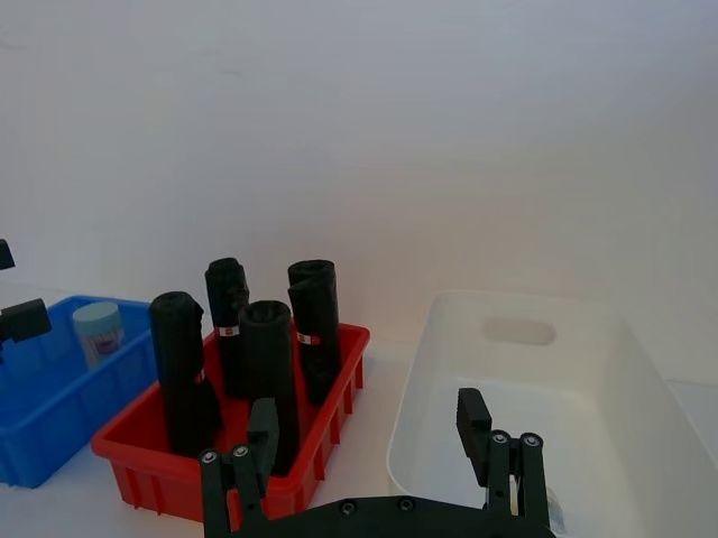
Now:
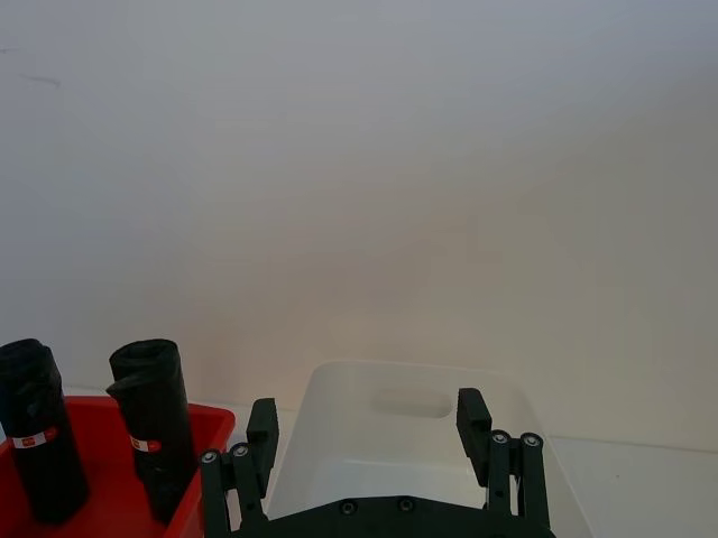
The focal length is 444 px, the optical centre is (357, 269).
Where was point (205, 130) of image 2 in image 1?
[351, 104]
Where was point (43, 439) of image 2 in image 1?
[237, 331]
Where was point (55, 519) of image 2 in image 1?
[241, 395]
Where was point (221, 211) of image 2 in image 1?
[360, 170]
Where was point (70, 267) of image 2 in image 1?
[240, 219]
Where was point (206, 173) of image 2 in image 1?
[350, 139]
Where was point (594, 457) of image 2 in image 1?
[696, 399]
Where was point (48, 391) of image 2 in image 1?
[244, 295]
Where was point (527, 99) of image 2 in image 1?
[632, 59]
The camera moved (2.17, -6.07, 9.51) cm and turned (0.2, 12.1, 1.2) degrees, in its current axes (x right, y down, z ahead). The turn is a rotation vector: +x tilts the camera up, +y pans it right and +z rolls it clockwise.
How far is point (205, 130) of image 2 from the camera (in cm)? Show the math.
In image 1: (351, 104)
Lens distortion: small
Corrected for the turn = (351, 104) rotated by (-0.2, -12.1, -1.2) degrees = (252, 103)
Disparity in x = 252 - 205 = 47 px
Pixels from centre = 252 - 357 = -105 px
Depth = (focal length * move right - pixels from centre * move ahead) / disparity = (444 * 2.17 - (-105) * 9.51) / 47 = (963.48 - (-998.55)) / 47 = 1962.03 / 47 = 41.7 cm
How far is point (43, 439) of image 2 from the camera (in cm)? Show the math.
In image 1: (237, 331)
Lens distortion: small
Corrected for the turn = (237, 331) rotated by (-0.2, -12.1, -1.2) degrees = (130, 342)
Disparity in y = 342 - 439 = -97 px
Pixels from centre = 342 - 269 = 73 px
Depth = (focal length * move down - pixels from centre * move ahead) / disparity = (444 * (-6.07) - 73 * 9.51) / (-97) = (-2695.08 - 694.23) / (-97) = -3389.31 / (-97) = 34.9 cm
